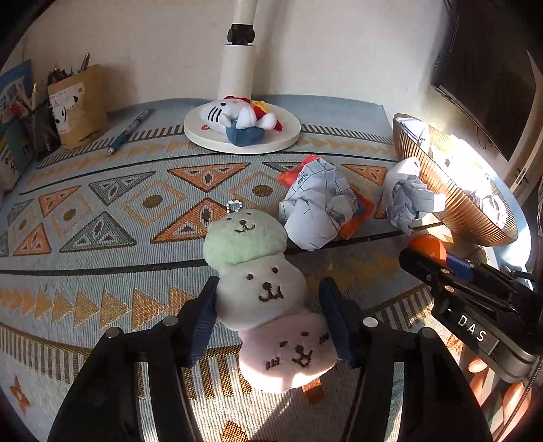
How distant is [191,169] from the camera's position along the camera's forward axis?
19.5 centimetres

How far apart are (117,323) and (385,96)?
56.7 cm

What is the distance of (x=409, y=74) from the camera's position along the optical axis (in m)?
0.299

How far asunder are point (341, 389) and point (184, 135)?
11.98 inches

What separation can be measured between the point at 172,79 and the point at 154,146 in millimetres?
153

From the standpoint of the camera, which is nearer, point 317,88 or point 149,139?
point 149,139

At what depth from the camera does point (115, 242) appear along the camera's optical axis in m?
0.132

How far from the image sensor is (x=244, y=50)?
192 millimetres

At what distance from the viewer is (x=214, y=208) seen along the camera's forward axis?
16.8cm

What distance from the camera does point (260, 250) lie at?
0.117 meters

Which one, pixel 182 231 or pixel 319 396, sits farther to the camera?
pixel 182 231

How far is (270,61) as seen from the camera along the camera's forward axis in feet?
0.892

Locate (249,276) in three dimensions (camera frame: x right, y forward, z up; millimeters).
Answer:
(-10, 104, -25)

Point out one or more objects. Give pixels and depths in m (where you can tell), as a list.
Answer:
- pen (127, 133): 0.220 m
- pencil holder (76, 105)
- Hello Kitty plush (234, 117)

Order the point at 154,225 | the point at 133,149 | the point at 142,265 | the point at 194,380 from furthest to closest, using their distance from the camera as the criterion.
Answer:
the point at 133,149 > the point at 154,225 > the point at 142,265 > the point at 194,380

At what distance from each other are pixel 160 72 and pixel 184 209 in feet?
0.898

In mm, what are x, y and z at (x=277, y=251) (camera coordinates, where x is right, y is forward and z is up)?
(5, 123, -15)

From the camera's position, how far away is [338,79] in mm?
315
